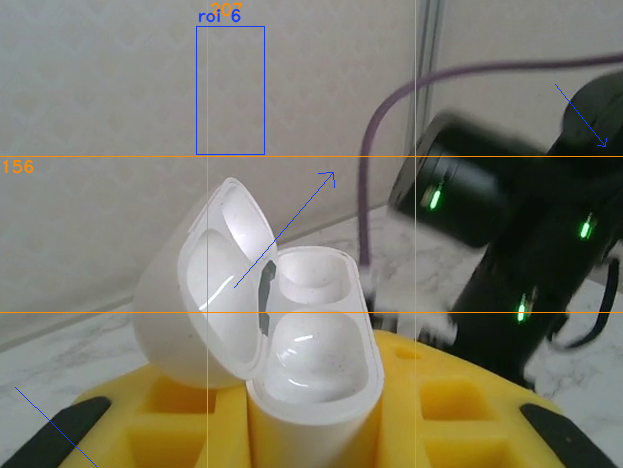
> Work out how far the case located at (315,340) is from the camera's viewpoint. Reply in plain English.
Close to 7.5 centimeters.
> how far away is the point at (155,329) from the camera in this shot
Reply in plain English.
The depth is 6.3 centimeters.
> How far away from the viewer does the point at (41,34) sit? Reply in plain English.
Roughly 47.5 centimeters from the viewpoint.
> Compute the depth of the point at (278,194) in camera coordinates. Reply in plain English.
Looks like 81.0 centimeters.
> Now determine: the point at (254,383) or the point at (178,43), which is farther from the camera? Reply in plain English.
That would be the point at (178,43).
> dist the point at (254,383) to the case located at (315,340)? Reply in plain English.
About 1.3 centimeters.
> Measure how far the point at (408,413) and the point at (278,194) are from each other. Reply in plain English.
~75.9 centimeters
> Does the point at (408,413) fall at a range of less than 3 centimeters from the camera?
No
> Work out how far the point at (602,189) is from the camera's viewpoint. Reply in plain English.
Roughly 21.9 centimeters.
